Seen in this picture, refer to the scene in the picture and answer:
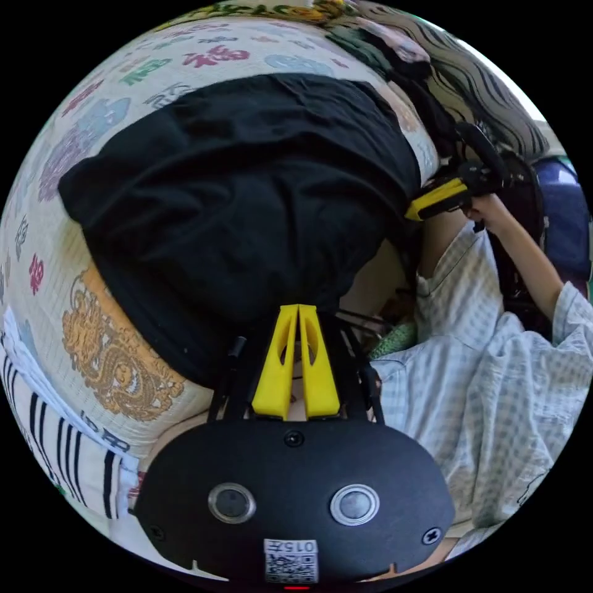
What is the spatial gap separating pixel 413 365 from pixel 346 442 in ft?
0.71

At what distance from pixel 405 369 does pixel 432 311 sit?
139mm

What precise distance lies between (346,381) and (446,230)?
359 mm

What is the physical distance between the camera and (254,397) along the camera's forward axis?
63 mm

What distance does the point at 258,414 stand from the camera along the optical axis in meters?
0.06

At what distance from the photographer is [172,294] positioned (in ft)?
0.40

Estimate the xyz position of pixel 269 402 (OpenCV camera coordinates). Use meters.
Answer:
(-0.012, 0.040, 0.062)

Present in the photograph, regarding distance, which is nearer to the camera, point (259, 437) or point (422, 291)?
point (259, 437)

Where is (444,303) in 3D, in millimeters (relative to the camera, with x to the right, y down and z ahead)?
(253, 3, 240)

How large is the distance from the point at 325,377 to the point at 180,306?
0.426ft

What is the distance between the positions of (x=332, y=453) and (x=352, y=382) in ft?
0.11

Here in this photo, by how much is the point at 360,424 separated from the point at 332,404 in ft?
0.05

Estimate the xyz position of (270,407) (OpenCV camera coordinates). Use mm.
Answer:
(-12, 41, 60)

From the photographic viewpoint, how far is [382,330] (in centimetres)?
29.7

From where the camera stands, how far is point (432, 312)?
261mm

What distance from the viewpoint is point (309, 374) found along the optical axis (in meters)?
0.07

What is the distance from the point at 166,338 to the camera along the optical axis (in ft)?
0.40

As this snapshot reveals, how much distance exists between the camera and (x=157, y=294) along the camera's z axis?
0.11m

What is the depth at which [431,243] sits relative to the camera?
28.1 centimetres

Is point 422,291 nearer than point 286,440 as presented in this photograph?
No
